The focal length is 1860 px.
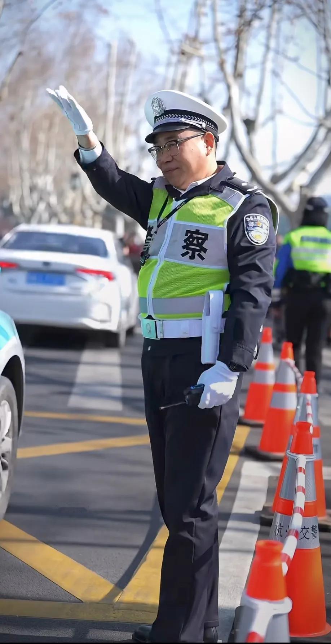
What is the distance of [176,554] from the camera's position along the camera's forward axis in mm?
6398

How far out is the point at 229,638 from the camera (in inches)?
270

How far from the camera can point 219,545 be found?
9.12 metres

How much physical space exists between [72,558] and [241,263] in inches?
109

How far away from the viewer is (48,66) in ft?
245

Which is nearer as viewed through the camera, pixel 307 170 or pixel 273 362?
pixel 273 362

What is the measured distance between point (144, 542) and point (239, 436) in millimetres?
5384

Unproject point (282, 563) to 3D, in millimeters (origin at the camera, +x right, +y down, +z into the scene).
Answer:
(323, 664, 5113)

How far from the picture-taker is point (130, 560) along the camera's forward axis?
8719 mm

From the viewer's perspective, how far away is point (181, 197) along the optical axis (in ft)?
21.8

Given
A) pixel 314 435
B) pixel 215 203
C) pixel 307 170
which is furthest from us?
pixel 307 170

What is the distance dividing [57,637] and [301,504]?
3.43ft

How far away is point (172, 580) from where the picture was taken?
6410mm

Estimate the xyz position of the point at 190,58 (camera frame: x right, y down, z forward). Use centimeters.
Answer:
(76, -816, 5747)

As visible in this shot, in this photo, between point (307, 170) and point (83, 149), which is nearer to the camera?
point (83, 149)

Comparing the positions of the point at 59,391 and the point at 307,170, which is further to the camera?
the point at 307,170

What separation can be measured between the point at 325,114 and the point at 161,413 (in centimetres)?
3248

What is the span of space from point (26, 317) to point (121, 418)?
27.3ft

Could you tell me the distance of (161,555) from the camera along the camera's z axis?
8766 mm

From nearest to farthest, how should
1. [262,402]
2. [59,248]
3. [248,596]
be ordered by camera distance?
[248,596] < [262,402] < [59,248]

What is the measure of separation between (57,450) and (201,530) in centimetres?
656

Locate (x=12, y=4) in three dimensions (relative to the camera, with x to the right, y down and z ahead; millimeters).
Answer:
(-2986, -6204, 36250)

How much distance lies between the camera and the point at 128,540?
930cm
